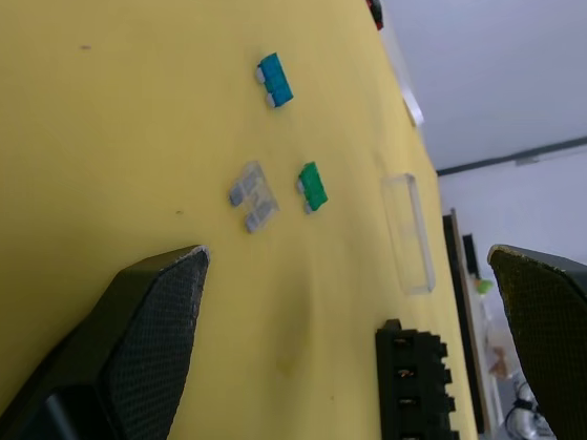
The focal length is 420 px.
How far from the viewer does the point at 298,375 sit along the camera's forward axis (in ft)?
0.44

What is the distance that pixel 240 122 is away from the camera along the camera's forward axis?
13.5cm

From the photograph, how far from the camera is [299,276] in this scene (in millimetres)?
150

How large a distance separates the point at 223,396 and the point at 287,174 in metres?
0.09

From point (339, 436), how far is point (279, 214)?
0.281 ft

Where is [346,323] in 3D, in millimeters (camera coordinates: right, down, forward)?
(23, 46, 182)

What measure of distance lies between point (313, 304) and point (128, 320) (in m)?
0.10

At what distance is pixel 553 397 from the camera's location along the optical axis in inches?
2.76

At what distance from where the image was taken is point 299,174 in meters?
0.17

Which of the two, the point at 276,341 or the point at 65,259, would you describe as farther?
the point at 276,341

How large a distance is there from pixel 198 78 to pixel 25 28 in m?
0.05

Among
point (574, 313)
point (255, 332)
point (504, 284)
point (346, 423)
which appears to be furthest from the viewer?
point (346, 423)

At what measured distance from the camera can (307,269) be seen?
0.16 m

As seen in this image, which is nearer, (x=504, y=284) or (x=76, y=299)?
(x=76, y=299)

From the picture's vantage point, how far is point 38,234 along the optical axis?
67 mm

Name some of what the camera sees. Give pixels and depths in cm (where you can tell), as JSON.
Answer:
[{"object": "grey fuse", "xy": [252, 198], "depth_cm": 12.9}, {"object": "teal fuse", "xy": [274, 80], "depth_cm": 15.8}, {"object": "green fuse", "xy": [313, 185], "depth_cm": 17.3}, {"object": "clear cover", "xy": [409, 232]}]

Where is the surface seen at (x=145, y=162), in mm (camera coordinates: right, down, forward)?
(-32, -13, 92)

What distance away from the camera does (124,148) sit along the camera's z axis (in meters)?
0.09
